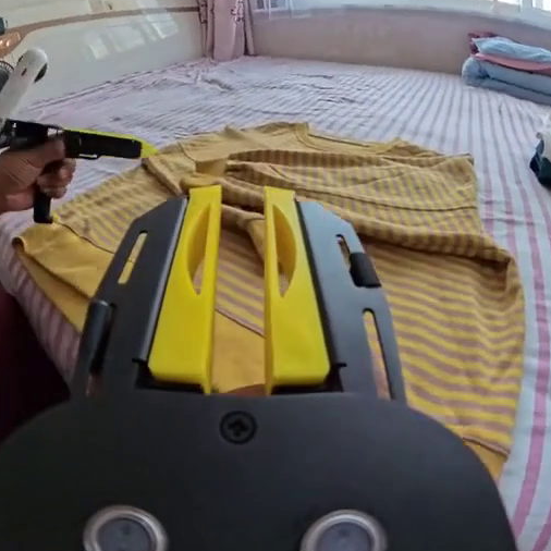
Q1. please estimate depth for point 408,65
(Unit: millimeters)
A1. Roughly 1627 millimeters.

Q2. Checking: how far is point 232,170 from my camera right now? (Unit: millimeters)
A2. Roughly 536 millimeters from the viewpoint.

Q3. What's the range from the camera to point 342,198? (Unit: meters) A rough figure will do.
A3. It's about 0.50 meters away.

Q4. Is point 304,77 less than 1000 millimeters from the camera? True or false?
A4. False

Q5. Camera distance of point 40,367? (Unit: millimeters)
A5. Maybe 404 millimeters.

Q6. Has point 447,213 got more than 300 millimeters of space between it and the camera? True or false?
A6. True

